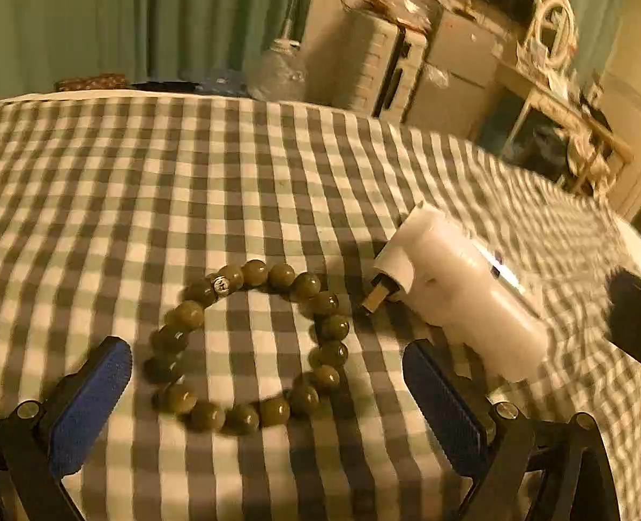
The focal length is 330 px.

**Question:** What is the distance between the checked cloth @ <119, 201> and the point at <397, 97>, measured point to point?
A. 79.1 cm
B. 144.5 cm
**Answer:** B

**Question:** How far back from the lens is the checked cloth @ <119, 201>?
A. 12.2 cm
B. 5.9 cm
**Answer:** A

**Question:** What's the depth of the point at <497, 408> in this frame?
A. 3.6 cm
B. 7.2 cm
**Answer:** B

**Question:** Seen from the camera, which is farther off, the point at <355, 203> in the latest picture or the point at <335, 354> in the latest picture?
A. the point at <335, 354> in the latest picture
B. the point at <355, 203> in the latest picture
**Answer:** B

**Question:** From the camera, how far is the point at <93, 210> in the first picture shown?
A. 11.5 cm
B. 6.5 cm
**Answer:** A

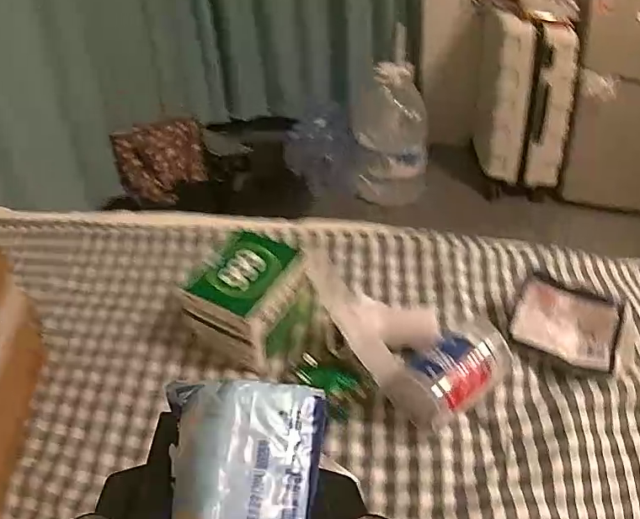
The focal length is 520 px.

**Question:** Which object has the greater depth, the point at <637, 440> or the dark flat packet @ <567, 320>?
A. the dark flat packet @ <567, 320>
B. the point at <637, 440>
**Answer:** A

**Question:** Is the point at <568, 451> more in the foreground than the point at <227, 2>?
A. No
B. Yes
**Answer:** B

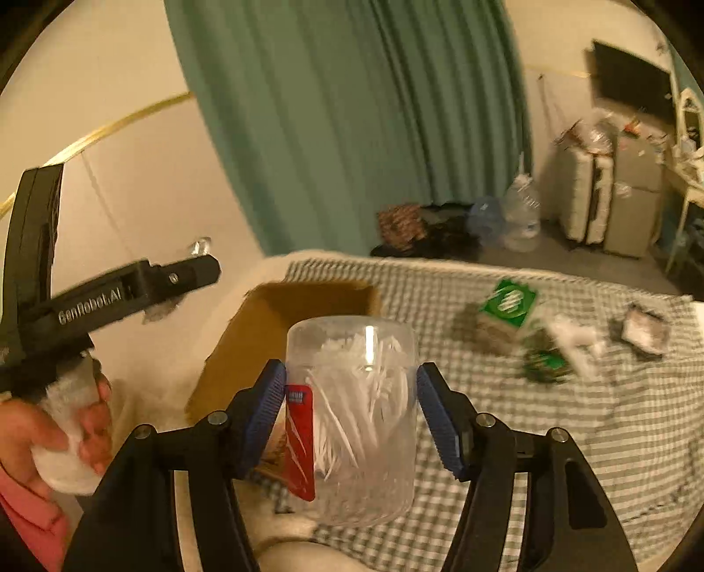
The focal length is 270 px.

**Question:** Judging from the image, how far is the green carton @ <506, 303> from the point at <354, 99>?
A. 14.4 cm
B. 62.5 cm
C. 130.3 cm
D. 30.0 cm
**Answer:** C

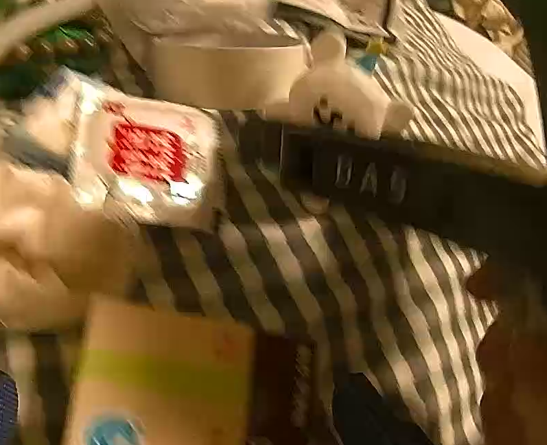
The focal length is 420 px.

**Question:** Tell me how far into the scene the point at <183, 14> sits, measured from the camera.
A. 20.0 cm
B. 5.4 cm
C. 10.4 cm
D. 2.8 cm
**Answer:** A

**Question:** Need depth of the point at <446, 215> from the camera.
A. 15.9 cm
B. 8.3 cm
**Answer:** B

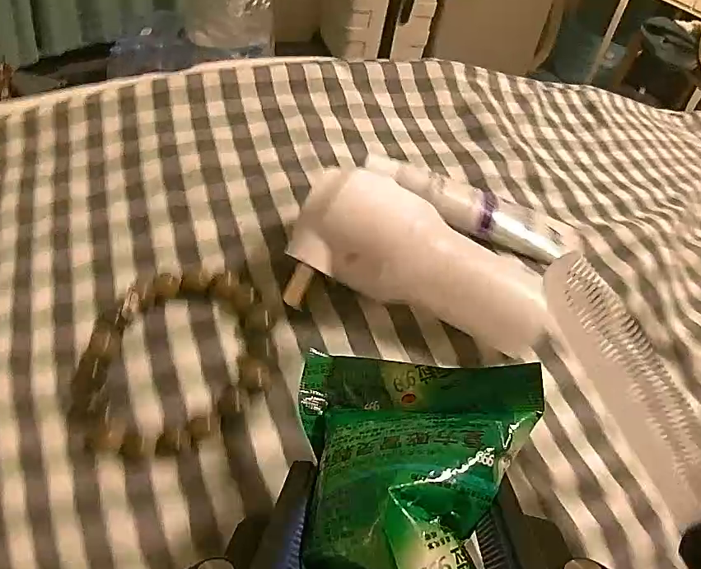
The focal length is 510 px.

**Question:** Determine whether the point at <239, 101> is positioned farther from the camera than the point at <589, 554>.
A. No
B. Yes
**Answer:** B

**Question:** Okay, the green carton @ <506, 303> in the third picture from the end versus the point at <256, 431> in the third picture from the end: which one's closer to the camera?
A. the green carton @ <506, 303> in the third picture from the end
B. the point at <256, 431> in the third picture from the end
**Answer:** B

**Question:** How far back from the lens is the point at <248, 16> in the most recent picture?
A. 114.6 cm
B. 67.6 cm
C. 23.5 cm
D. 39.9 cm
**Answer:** A

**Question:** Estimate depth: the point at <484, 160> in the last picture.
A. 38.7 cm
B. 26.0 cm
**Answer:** B

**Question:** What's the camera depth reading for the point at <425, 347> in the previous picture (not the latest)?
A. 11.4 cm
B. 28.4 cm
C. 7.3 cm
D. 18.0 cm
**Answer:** D

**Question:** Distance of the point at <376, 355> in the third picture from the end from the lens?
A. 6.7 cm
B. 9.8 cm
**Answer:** B

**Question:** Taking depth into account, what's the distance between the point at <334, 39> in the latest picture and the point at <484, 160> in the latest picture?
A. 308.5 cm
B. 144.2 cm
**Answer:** B

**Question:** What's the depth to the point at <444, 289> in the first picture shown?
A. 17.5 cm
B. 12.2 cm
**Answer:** B

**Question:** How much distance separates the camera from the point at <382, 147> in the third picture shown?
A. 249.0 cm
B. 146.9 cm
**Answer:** B

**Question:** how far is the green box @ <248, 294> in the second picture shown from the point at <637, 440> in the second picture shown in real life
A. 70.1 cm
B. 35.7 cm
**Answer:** B

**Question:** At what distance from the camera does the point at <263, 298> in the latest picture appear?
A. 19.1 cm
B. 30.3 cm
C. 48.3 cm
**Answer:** A

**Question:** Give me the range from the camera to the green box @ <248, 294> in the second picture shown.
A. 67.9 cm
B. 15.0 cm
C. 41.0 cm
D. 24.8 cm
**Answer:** C

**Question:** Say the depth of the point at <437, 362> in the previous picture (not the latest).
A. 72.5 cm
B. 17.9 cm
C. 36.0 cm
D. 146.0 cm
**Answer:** B

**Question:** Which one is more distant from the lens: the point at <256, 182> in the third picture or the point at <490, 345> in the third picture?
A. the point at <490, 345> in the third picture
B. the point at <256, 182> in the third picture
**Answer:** B

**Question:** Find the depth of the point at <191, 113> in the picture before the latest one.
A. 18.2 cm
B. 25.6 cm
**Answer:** A

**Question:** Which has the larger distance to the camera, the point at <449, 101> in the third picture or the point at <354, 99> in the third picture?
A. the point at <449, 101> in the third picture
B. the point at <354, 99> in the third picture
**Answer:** A

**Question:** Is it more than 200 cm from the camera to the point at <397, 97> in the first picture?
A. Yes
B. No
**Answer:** B

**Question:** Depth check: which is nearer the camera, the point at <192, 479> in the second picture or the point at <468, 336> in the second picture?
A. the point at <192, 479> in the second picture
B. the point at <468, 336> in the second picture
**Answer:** A

